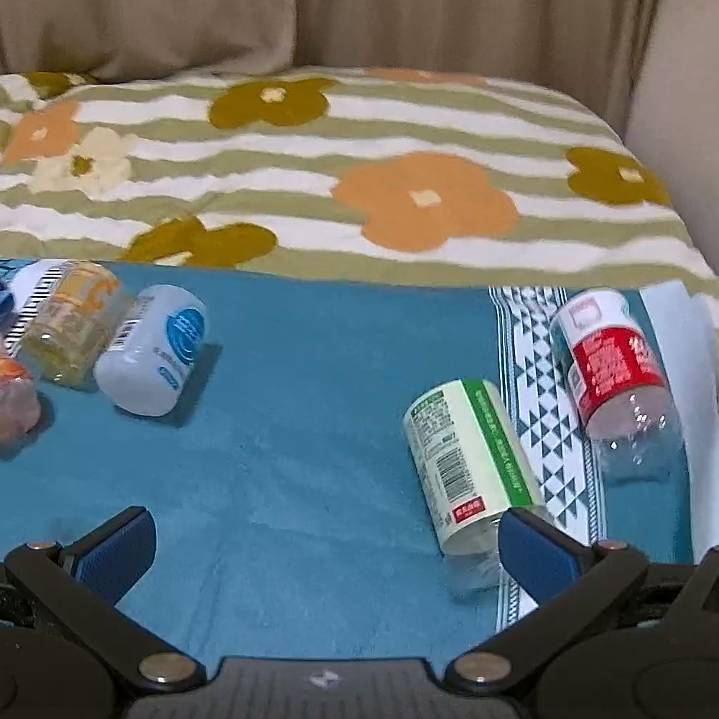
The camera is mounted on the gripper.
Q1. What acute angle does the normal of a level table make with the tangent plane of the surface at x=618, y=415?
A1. ~19°

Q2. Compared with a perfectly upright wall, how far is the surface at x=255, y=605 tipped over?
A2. ~90°

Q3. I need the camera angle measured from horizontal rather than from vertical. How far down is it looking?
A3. ~50°

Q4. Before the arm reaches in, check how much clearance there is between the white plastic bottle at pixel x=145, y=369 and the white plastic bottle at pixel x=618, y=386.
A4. ~24 centimeters

